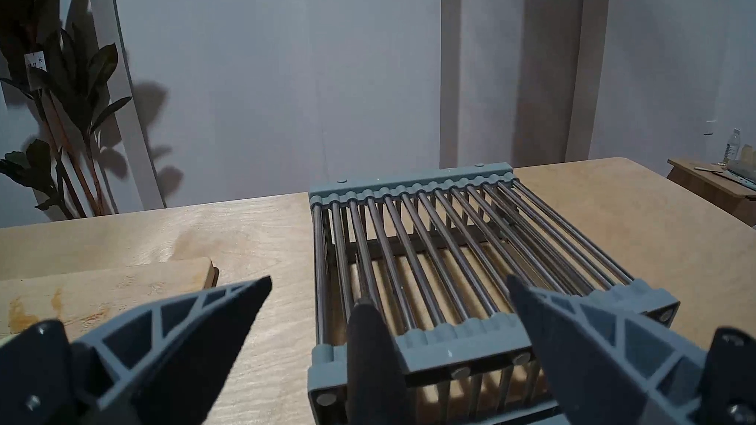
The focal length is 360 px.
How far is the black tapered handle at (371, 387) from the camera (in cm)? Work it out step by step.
Actual size ≈ 2.0 cm
Edge pixels: (346, 388), (407, 386)
Size in pixels = √((407 - 346)² + (388 - 386)²) = 61 px
Distance from the camera = focal length · actual size / size in pixels = 360 · 2.0 / 61 = 11.8 cm
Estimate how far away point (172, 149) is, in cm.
155.4
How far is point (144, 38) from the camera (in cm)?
134.9
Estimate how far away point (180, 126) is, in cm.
152.1
